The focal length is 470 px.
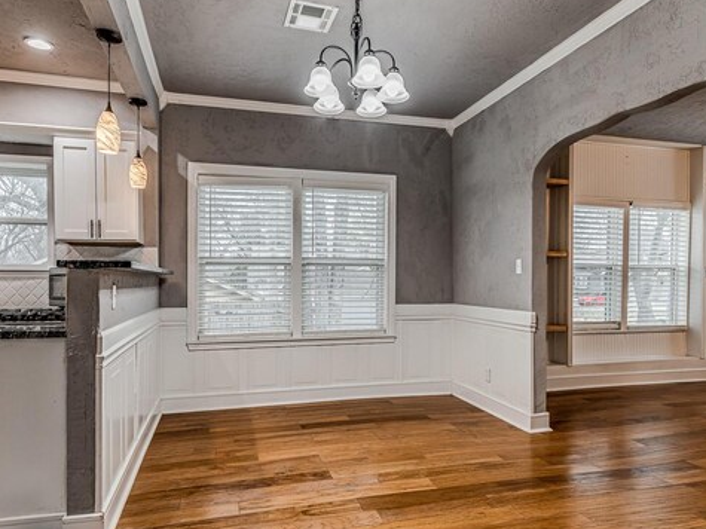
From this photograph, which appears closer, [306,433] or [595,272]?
[306,433]

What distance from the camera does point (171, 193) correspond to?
4.09m

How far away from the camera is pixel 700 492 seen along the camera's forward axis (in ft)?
8.38

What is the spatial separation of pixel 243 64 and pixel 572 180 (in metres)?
3.39

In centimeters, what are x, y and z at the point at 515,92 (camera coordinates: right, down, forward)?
(129, -137, 387)

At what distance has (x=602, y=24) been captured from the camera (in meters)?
2.98

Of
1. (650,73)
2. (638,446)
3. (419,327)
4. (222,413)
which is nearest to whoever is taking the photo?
(650,73)

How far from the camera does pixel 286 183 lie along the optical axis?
435 centimetres

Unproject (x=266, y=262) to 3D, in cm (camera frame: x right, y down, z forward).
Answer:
(-79, -1, 430)

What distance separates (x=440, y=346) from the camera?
4.72 m

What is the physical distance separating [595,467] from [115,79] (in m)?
4.19

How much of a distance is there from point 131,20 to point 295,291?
2.40 metres

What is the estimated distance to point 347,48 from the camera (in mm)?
3386

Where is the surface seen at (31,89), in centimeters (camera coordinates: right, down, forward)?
(-252, -136, 373)

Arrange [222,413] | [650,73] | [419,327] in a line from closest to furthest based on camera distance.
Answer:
[650,73]
[222,413]
[419,327]

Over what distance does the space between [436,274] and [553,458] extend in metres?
2.12

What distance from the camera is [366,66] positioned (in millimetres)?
2424

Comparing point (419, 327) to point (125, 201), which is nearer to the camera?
point (125, 201)

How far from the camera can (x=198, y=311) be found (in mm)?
4132

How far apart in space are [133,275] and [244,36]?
1.77 metres

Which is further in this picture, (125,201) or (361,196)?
(361,196)

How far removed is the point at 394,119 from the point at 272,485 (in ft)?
11.3

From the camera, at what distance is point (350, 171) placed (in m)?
4.52
